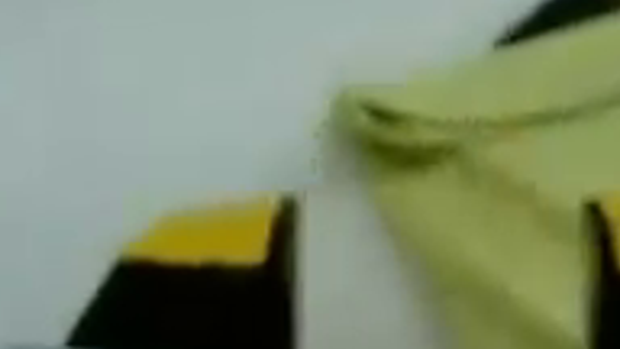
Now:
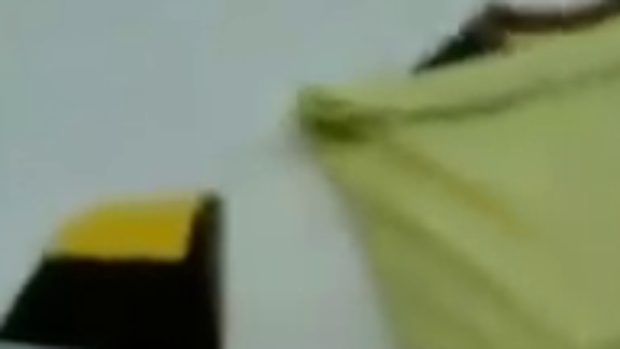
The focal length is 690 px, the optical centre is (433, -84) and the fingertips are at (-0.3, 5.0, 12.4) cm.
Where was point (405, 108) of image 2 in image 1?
[494, 118]
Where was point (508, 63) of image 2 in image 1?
out of view
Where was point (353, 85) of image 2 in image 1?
[416, 74]
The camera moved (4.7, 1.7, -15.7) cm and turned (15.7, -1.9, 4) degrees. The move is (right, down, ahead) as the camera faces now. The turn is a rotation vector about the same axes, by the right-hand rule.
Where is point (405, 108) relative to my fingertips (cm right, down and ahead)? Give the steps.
Match in image 1: (494, 118)
Lens distortion: small
Corrected for the turn = (494, 118) rotated by (-15.7, 1.9, -4) degrees = (550, 342)
Disparity in y = 342 - 108 = 234 px
Pixels from centre = 342 - (-84) = 426 px
Depth = (focal length · move down - pixels from centre · move ahead) / disparity = (690 · 1.7 - 426 · (-15.7)) / 234 = (1173 - (-6688.2)) / 234 = 7861.2 / 234 = 33.6 cm
Right of the camera ≈ -1.4 cm
Down from the camera ≈ 9.6 cm
From the fingertips = (right, down, depth) - fingertips = (-1.4, 9.6, 33.6) - (-0.3, 5.0, 12.4) = (-1.1, 4.6, 21.2) cm
If I closed now, would that point be between the fingertips? no
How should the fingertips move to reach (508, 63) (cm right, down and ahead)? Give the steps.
Match in image 1: out of view, so can't triangulate
Depth by eye ≈ 38.3 cm
Right of the camera = (x - centre x) · depth / focal length = (508 - 433) · 38.3 / 690 = 4.2 cm
Down from the camera = (y - centre y) · depth / focal length = (63 - (-84)) · 38.3 / 690 = 8.2 cm
From the fingertips = (right, down, depth) - fingertips = (4.2, 8.2, 38.3) - (-0.3, 5.0, 12.4) = (4.5, 3.2, 25.9) cm
If I closed now, would that point be between the fingertips? no
